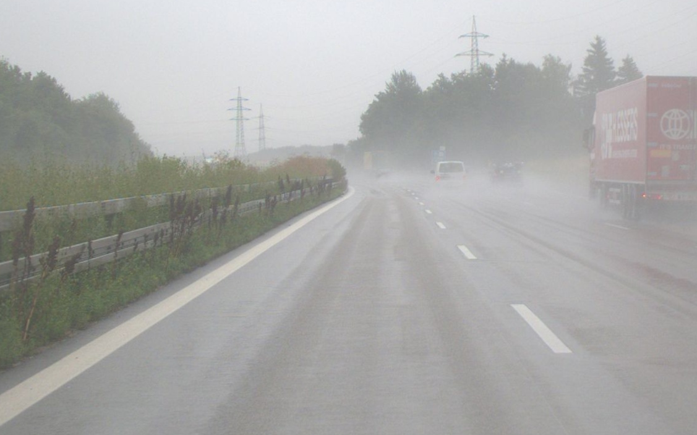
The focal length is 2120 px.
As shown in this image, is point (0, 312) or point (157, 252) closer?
point (0, 312)

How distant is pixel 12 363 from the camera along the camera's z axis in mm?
15731

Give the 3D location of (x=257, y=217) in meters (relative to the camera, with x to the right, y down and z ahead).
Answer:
(-1.89, 0.00, 44.07)

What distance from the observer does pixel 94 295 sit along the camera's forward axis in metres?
20.4

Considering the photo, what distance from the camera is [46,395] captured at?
14.3 meters

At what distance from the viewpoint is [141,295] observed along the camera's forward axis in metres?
23.7

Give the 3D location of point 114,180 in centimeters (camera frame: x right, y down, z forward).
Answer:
(-308, -48, 2794)

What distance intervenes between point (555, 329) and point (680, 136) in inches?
1456

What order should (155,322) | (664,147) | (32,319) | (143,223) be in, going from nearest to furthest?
(32,319)
(155,322)
(143,223)
(664,147)

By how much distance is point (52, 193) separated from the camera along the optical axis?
76.6ft

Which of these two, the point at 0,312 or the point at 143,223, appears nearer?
the point at 0,312

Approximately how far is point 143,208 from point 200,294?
3063 mm

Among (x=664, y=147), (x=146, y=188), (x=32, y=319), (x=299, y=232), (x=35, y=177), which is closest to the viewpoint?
(x=32, y=319)

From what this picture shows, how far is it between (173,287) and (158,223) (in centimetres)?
330

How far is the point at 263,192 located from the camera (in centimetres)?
4971

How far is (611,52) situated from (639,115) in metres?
1.82

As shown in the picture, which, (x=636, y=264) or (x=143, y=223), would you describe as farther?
(x=636, y=264)

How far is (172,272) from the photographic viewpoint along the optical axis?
26466 millimetres

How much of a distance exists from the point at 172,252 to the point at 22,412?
15715 mm

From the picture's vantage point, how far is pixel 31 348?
1606 centimetres

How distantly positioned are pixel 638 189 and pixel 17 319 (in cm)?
4009

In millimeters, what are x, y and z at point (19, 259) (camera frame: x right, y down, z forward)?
(-3008, 379, 19503)

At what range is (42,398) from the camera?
13959 millimetres
